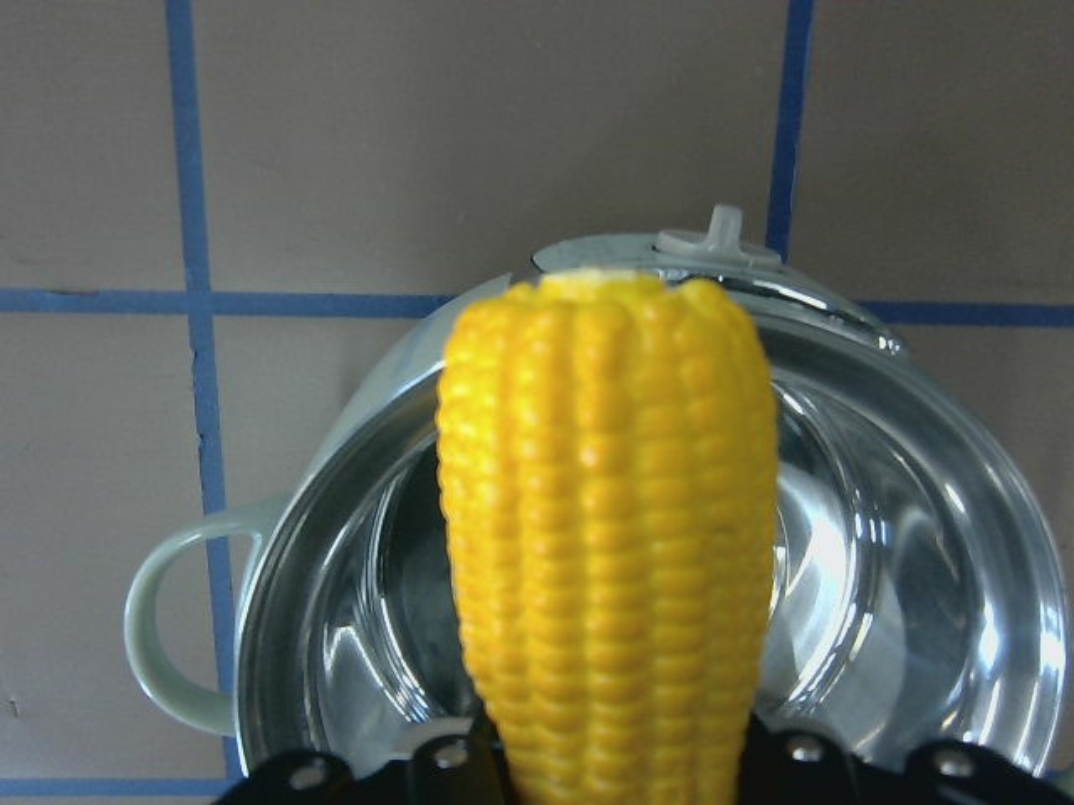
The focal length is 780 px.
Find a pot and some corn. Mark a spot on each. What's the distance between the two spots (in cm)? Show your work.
Pot: at (918, 624), depth ≈ 26.4 cm
Corn: at (606, 415), depth ≈ 9.8 cm
Gap in the image plane ≈ 14.1 cm
Depth gap = 26.4 - 9.8 = 16.6 cm
Total distance = √(gap in the image plane² + depth gap²) = √(14.1² + 16.6²) = 21.8 cm
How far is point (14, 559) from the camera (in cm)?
35.0
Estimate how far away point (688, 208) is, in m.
0.322
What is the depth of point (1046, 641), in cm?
22.0
